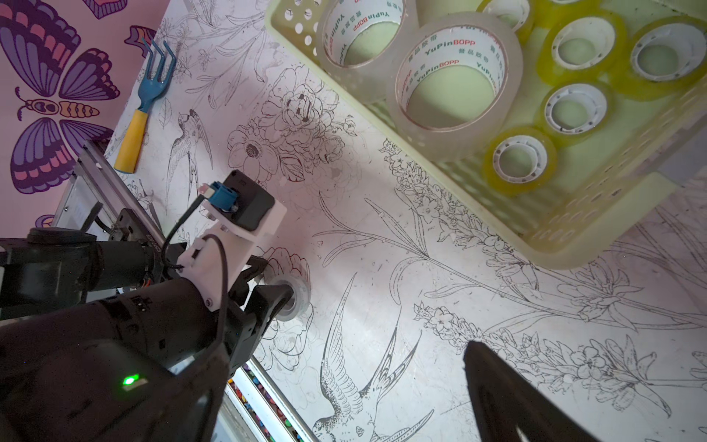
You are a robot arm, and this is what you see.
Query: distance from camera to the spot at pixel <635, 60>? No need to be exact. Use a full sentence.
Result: The spot at pixel <635, 60> lies at roughly 17cm from the camera.
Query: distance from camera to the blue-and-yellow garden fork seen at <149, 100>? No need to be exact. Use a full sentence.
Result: The blue-and-yellow garden fork seen at <149, 100> lies at roughly 42cm from the camera.
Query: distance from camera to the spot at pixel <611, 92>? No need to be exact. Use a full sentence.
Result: The spot at pixel <611, 92> lies at roughly 19cm from the camera.
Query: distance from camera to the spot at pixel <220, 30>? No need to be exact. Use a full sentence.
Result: The spot at pixel <220, 30> lies at roughly 37cm from the camera.
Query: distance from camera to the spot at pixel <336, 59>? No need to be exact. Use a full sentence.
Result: The spot at pixel <336, 59> lies at roughly 27cm from the camera.
